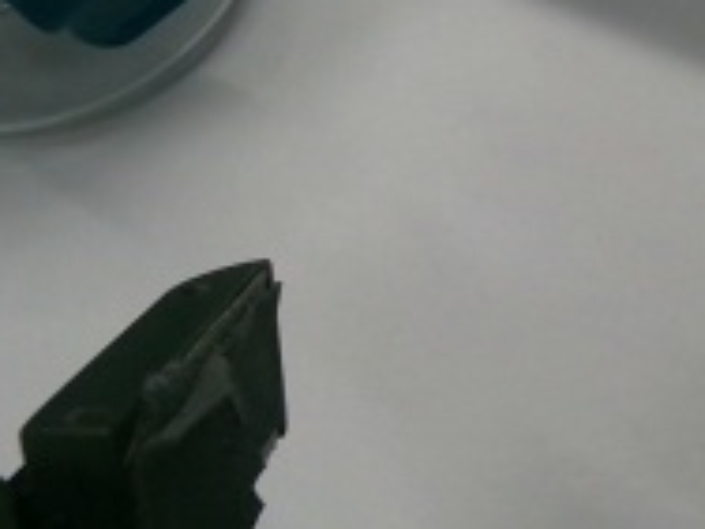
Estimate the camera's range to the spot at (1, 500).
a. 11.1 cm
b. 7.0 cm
b.
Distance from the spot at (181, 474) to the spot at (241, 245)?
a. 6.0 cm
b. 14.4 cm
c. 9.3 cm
b.
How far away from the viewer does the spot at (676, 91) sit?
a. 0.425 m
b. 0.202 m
b.
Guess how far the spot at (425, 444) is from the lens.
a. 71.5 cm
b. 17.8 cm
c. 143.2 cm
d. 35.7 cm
b.
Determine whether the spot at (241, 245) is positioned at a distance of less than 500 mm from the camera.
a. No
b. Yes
b.
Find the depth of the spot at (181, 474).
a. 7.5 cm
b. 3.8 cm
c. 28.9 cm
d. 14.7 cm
a.
